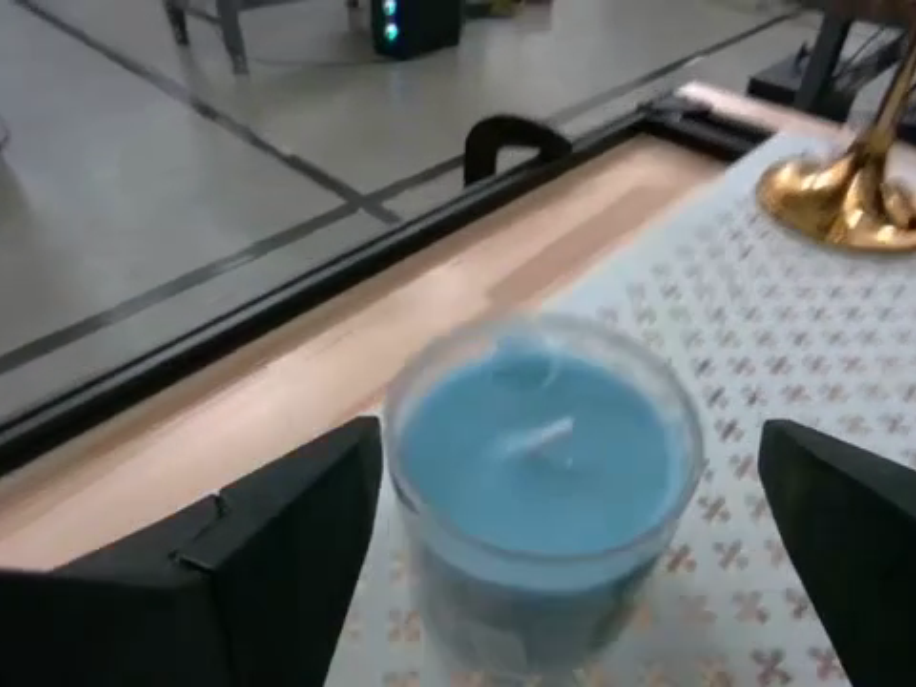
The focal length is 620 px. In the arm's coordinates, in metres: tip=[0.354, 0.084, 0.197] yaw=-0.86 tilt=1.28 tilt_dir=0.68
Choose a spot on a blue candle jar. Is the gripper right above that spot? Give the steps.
Blue candle jar: at (541, 468)
Going straight down, the gripper lands at: (573, 456)
Error right in the picture: about -0.007 m
Error up in the picture: about -0.008 m
Picture right, in the arm's axes = (cos(yaw), sin(yaw)) = (cos(-0.86), sin(-0.86)) = (0.652, -0.758)
Picture up, in the arm's axes = (-sin(yaw), cos(yaw)) = (0.758, 0.652)
Move = error right * picture right + error up * picture up = -0.007 * (0.652, -0.758) + (-0.008) * (0.758, 0.652) = (-0.011, 0.000) m
New position = tip + move = (0.354, 0.084) + (-0.011, 0.000) = (0.343, 0.084) m
Distance to move = sqrt((-0.011)^2 + 0.000^2) = 0.011 m
Lined up (within 0.02 m)? 0.011 < 0.02, so yes
